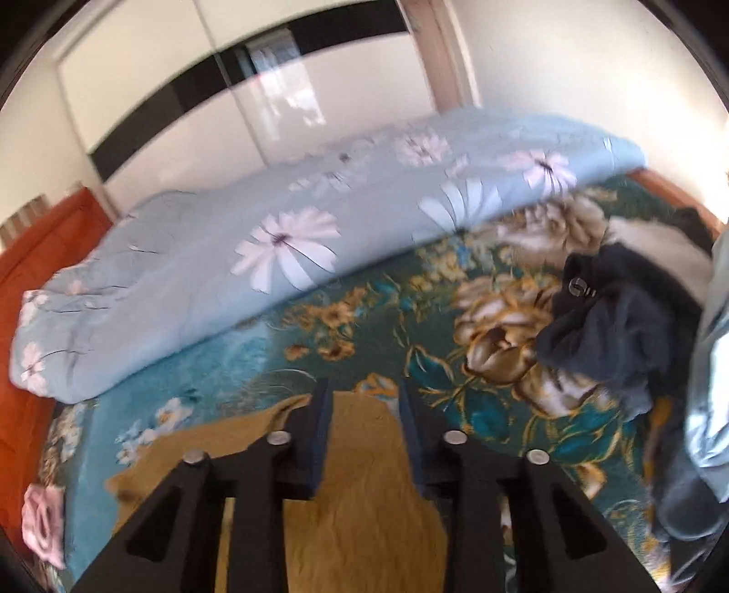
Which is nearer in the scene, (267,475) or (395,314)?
(267,475)

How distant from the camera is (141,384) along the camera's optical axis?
1.277ft

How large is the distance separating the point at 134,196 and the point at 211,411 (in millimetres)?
1619

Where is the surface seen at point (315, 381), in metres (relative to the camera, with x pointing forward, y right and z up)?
(0.277, -0.047, -0.067)

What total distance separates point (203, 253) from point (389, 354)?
1.556ft

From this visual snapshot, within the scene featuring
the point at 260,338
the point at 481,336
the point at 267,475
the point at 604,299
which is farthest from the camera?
the point at 260,338

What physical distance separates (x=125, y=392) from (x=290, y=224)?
18.31 inches

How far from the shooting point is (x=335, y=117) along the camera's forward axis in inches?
44.11

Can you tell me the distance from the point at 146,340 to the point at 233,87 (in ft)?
4.237

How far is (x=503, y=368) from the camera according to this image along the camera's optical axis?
21.6cm

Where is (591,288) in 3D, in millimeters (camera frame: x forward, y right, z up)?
(184, 199, 23)

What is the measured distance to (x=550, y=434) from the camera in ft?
0.536

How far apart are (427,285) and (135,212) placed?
1.324 m

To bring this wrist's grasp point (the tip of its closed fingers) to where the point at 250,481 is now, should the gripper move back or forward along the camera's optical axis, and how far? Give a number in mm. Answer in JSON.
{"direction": "back", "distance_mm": 68}

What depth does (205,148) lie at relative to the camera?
43.19 inches

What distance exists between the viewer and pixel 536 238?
0.307 metres

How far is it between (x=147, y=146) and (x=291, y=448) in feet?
5.710

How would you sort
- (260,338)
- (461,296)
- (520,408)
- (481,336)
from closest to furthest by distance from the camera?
(520,408)
(481,336)
(461,296)
(260,338)

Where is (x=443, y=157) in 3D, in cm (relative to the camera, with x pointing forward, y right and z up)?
(44.9, 15.1, 29.1)

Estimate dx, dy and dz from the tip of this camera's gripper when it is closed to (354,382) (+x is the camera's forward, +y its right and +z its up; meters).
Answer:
(0.131, -0.008, -0.028)

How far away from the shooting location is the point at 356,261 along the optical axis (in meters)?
0.362

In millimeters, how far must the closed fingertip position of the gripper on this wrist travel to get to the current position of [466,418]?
116

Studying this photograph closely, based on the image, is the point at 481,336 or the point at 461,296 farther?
the point at 461,296

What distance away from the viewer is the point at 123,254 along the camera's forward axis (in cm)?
71.2

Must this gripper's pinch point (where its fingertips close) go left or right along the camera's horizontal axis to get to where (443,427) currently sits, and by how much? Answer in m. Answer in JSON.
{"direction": "right", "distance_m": 0.026}

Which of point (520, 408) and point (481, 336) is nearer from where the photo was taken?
point (520, 408)

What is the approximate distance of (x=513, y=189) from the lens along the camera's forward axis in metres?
0.329
